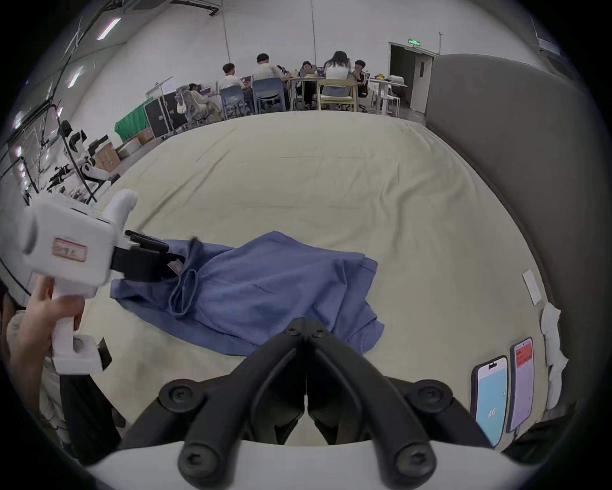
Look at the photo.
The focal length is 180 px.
Under 21 centimetres from the camera, the point at [413, 246]? (Y/N) -> N.
Is it the case that the point at [216, 314] is closer to the camera than the point at [190, 105]? (Y/N) -> Y.
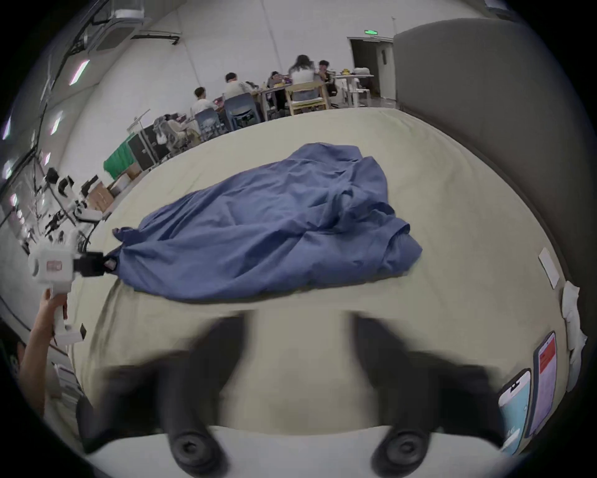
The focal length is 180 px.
Under 10 centimetres from the camera, the point at [388, 302]? (Y/N) -> N.
Is it the case that the point at [434, 189] is closer to the camera than the point at [202, 218]? (Y/N) -> Y.
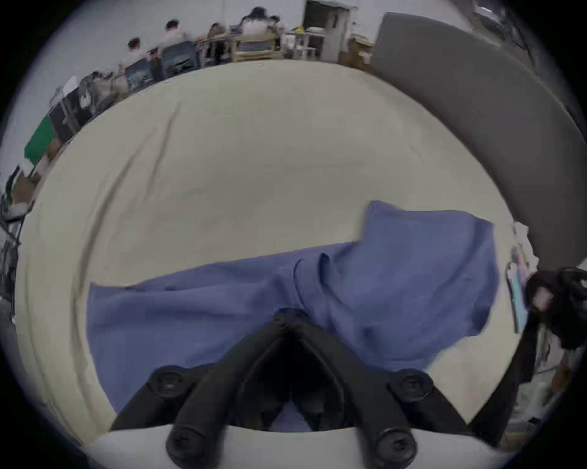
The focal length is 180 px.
Under 11 centimetres from the camera, the point at [189, 247]? (Y/N) -> N.
Is it the case that the point at [349, 169] is closer to the camera than the point at [282, 224]? (Y/N) -> N.
